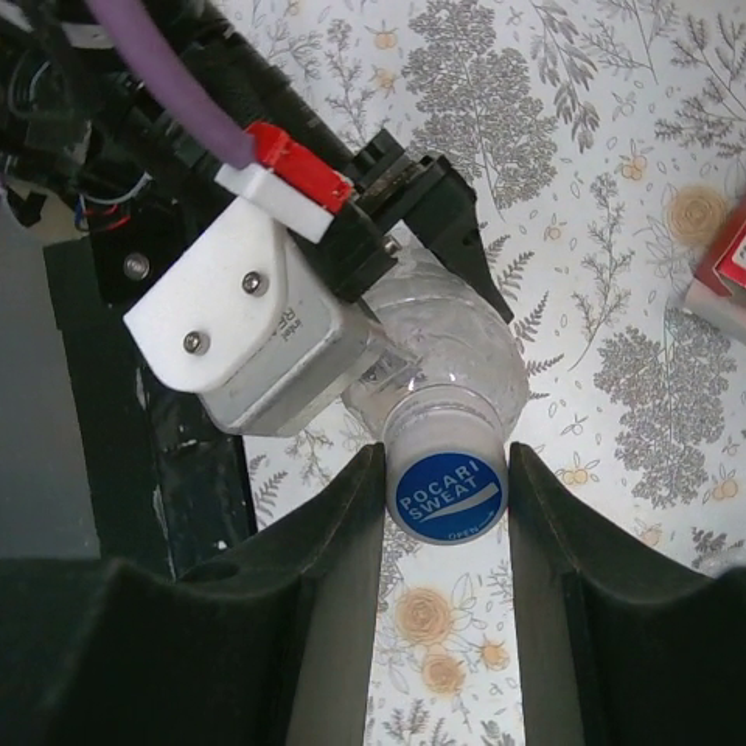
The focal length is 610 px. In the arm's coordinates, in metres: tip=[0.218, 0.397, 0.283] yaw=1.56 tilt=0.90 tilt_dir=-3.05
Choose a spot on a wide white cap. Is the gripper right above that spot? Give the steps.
Wide white cap: pixel (445, 442)
Going straight down, the gripper lands at: (448, 458)
Gap right in the image ≈ 0.001 m
Gap up in the image ≈ 0.005 m
Image right, in the arm's axes = (cos(yaw), sin(yaw)) = (cos(1.56), sin(1.56)) = (0.011, 1.000)
Image up, in the arm's axes = (-sin(yaw), cos(yaw)) = (-1.000, 0.011)
Move = gap right × image right + gap up × image up = 0.001 × (0.011, 1.000) + 0.005 × (-1.000, 0.011) = (-0.005, 0.001) m
Goal = tip + move = (0.218, 0.397) + (-0.005, 0.001) = (0.213, 0.398) m
Distance to move = √((-0.005)² + 0.001²) = 0.005 m
Lined up (within 0.02 m)? 0.005 < 0.02, so yes
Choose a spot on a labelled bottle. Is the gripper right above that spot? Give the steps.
Labelled bottle: pixel (445, 395)
Going straight down, the gripper lands at: (448, 458)
Gap right in the image ≈ -0.002 m
Gap up in the image ≈ 0.015 m
Image right, in the arm's axes = (cos(yaw), sin(yaw)) = (cos(1.56), sin(1.56)) = (0.011, 1.000)
Image up, in the arm's axes = (-sin(yaw), cos(yaw)) = (-1.000, 0.011)
Move = gap right × image right + gap up × image up = -0.002 × (0.011, 1.000) + 0.015 × (-1.000, 0.011) = (-0.015, -0.002) m
Goal = tip + move = (0.218, 0.397) + (-0.015, -0.002) = (0.203, 0.395) m
Distance to move = √((-0.015)² + (-0.002)²) = 0.015 m
Lined up (within 0.02 m)? 0.015 < 0.02, so yes
